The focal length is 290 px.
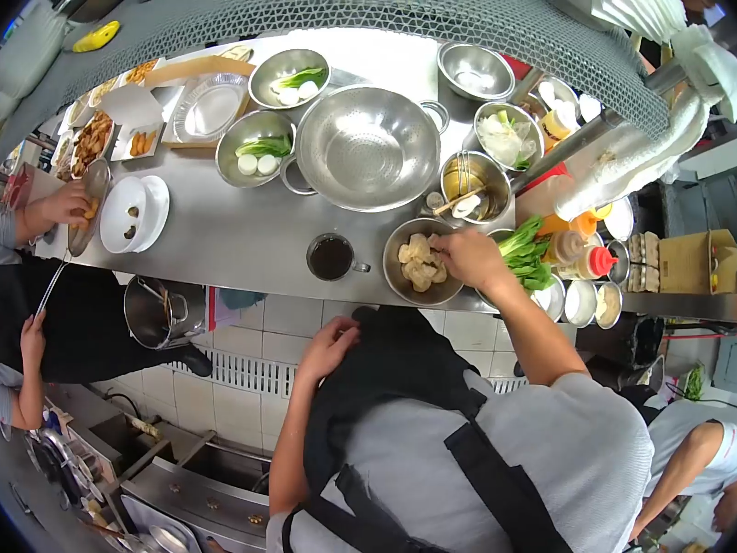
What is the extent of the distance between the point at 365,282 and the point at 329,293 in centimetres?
7.6

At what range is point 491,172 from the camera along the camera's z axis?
0.496m

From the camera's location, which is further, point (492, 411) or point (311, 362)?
point (311, 362)

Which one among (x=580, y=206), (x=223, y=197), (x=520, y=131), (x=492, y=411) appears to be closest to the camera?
(x=492, y=411)

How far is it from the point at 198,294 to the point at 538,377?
45.33 inches

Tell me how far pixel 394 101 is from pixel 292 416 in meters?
0.549

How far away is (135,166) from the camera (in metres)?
0.543

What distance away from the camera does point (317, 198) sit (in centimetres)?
56.2

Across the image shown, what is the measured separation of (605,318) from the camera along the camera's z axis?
0.597 metres

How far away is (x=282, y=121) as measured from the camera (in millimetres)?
486

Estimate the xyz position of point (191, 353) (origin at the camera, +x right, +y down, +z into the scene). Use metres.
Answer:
(-1.019, 0.443, 1.363)

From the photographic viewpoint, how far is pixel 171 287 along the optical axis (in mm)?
954

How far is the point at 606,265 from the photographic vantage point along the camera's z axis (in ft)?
1.342

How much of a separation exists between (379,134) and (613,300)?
76.6cm

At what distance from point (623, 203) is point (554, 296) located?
373 mm

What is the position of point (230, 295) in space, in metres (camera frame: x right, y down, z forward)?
(-0.593, 0.084, 1.120)

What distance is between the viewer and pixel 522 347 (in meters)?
0.354

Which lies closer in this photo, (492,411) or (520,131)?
(492,411)

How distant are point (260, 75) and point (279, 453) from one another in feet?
2.298

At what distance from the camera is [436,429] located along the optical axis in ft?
0.684

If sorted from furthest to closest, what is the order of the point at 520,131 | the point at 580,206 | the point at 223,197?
the point at 223,197
the point at 520,131
the point at 580,206

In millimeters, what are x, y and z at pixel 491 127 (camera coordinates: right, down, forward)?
(245, -297, 471)
